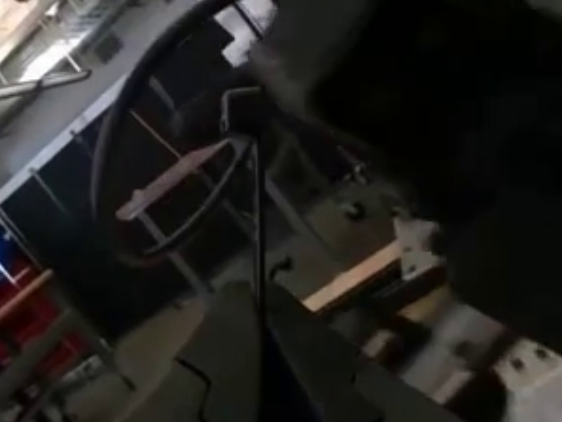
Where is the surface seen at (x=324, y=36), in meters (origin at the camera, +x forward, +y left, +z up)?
(0.146, -0.010, 0.041)

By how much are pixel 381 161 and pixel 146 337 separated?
4.34 metres

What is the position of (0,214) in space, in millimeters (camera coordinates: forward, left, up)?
(4424, 2124, -29)

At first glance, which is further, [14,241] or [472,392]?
[14,241]

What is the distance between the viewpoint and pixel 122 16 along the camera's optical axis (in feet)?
15.62

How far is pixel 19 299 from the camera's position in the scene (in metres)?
3.77

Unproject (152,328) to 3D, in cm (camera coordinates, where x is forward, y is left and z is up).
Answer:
(437.9, 94.2, -85.1)

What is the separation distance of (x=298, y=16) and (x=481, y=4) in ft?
0.15

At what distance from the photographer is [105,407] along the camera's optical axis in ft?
12.46

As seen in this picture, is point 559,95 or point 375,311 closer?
point 559,95

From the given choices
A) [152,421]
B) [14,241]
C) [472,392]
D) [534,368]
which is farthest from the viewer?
[14,241]

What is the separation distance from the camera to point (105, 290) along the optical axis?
14.459 ft

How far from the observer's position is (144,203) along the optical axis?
2.76m

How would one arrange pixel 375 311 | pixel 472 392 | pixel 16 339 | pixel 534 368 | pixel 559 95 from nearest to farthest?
pixel 559 95 → pixel 472 392 → pixel 534 368 → pixel 375 311 → pixel 16 339

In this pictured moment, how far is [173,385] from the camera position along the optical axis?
67mm

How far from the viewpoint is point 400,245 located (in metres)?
0.68

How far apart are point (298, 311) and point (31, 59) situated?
5.01m

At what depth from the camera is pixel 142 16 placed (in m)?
4.78

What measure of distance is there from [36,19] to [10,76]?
49.4 centimetres

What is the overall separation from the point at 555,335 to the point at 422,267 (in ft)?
1.50

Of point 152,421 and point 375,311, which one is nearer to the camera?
point 152,421

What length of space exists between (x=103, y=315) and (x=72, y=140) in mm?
1332

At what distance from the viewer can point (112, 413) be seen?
3639mm
